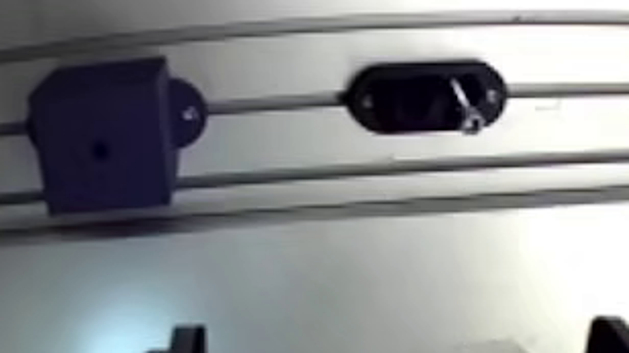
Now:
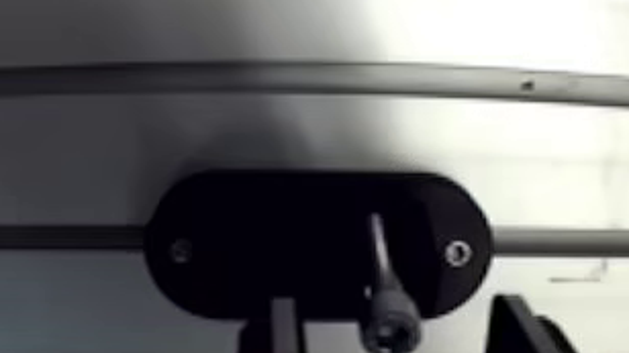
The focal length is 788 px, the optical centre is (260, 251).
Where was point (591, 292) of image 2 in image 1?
[555, 114]
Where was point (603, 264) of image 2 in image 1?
[559, 100]
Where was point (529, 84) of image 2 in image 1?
[518, 17]
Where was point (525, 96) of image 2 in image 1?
[517, 22]
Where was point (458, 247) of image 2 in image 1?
[492, 93]
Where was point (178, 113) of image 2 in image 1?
[361, 39]
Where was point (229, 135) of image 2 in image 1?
[384, 48]
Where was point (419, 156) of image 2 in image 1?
[470, 52]
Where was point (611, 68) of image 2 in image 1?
[556, 7]
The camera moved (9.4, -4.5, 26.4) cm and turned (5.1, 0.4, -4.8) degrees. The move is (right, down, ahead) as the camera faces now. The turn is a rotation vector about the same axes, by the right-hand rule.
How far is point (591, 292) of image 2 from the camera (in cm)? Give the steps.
Match in image 1: (555, 114)
Lens distortion: too large to triangulate
Depth by eye ≈ 24.4 cm
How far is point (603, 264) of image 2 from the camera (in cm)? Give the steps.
Match in image 1: (559, 100)
Lens distortion: too large to triangulate
Depth by eye ≈ 24.0 cm
